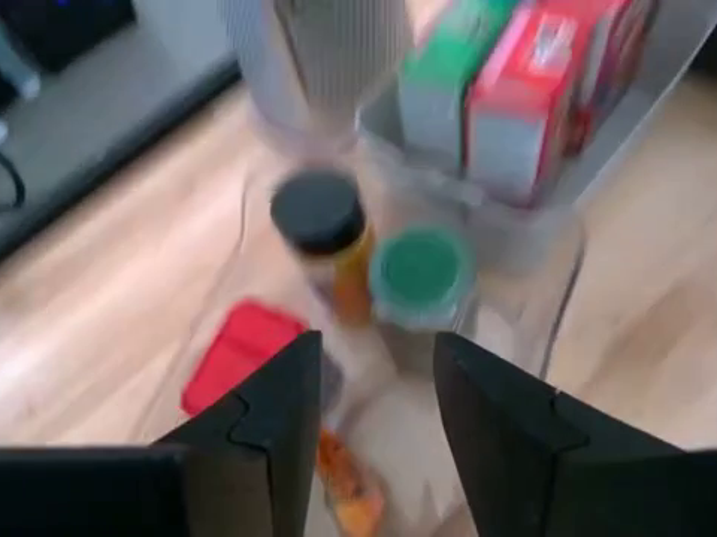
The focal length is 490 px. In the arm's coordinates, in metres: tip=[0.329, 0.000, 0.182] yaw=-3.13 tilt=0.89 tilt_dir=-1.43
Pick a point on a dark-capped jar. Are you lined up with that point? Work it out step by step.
Dark-capped jar: pixel (321, 224)
Where the gripper would land if lowered straight down: (413, 478)
Gap right in the picture ≈ -0.031 m
Gap up in the picture ≈ 0.098 m
Picture right, in the arm's axes = (cos(yaw), sin(yaw)) = (cos(-3.13), sin(-3.13)) = (-1.000, -0.012)
Picture up, in the arm's axes = (-sin(yaw), cos(yaw)) = (0.012, -1.000)
Move = gap right × picture right + gap up × picture up = -0.031 × (-1.000, -0.012) + 0.098 × (0.012, -1.000) = (0.032, -0.098) m
Goal = tip + move = (0.329, 0.000) + (0.032, -0.098) = (0.361, -0.098) m
Length of the move = √(0.032² + (-0.098)²) = 0.103 m
Lined up (within 0.02 m)? 0.103 ≥ 0.02, so no
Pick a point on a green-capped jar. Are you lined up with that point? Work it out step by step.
Green-capped jar: pixel (421, 269)
Where the gripper would land if lowered straight down: (413, 478)
Gap right in the picture ≈ 0.014 m
Gap up in the picture ≈ 0.071 m
Picture right, in the arm's axes = (cos(yaw), sin(yaw)) = (cos(-3.13), sin(-3.13)) = (-1.000, -0.012)
Picture up, in the arm's axes = (-sin(yaw), cos(yaw)) = (0.012, -1.000)
Move = gap right × picture right + gap up × picture up = 0.014 × (-1.000, -0.012) + 0.071 × (0.012, -1.000) = (-0.013, -0.071) m
Goal = tip + move = (0.329, 0.000) + (-0.013, -0.071) = (0.316, -0.071) m
Length of the move = √((-0.013)² + (-0.071)²) = 0.072 m
Lined up (within 0.02 m)? 0.072 ≥ 0.02, so no
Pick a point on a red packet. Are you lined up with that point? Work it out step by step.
Red packet: pixel (244, 346)
Where the gripper would land if lowered straight down: (413, 478)
Gap right in the picture ≈ -0.076 m
Gap up in the picture ≈ 0.053 m
Picture right, in the arm's axes = (cos(yaw), sin(yaw)) = (cos(-3.13), sin(-3.13)) = (-1.000, -0.012)
Picture up, in the arm's axes = (-sin(yaw), cos(yaw)) = (0.012, -1.000)
Move = gap right × picture right + gap up × picture up = -0.076 × (-1.000, -0.012) + 0.053 × (0.012, -1.000) = (0.077, -0.052) m
Goal = tip + move = (0.329, 0.000) + (0.077, -0.052) = (0.406, -0.052) m
Length of the move = √(0.077² + (-0.052)²) = 0.093 m
Lined up (within 0.02 m)? 0.093 ≥ 0.02, so no
